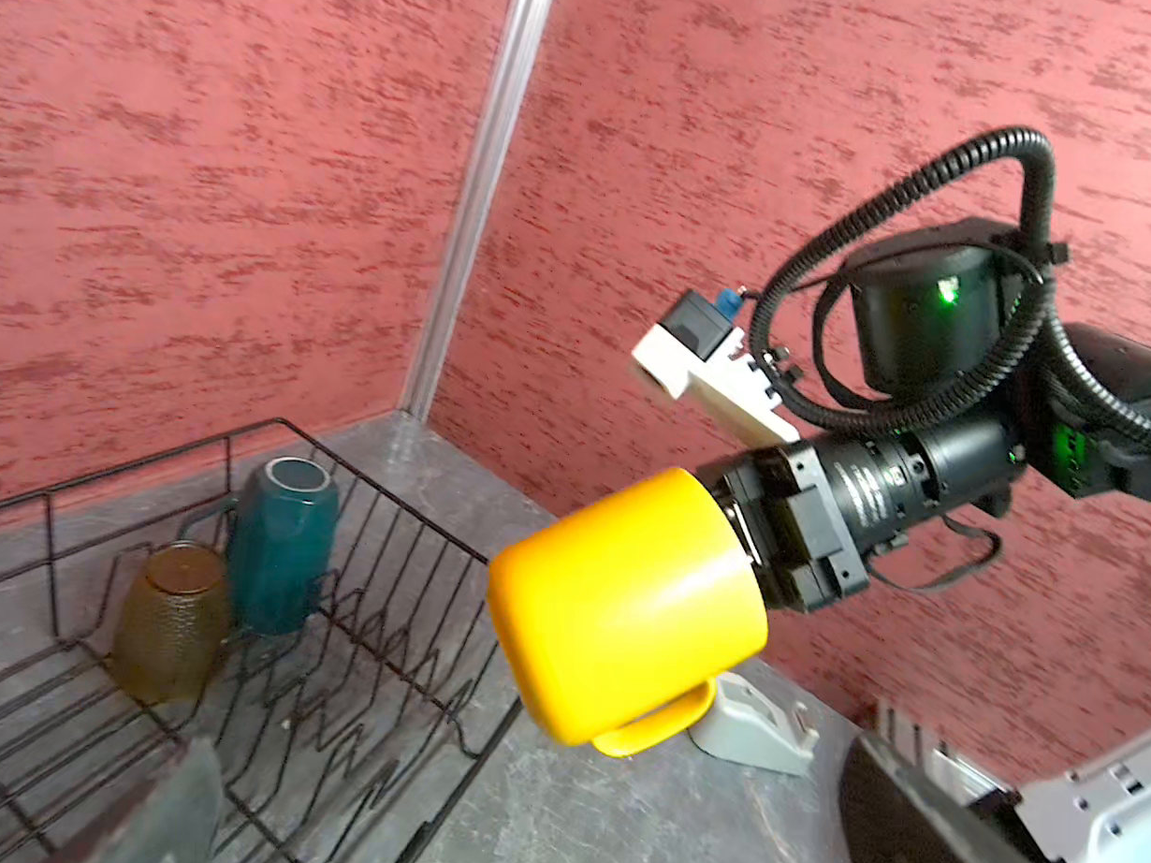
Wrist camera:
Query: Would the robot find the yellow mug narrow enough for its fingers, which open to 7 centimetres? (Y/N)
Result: N
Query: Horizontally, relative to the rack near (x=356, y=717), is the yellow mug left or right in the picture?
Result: right
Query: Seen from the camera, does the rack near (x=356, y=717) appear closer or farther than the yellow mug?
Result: farther
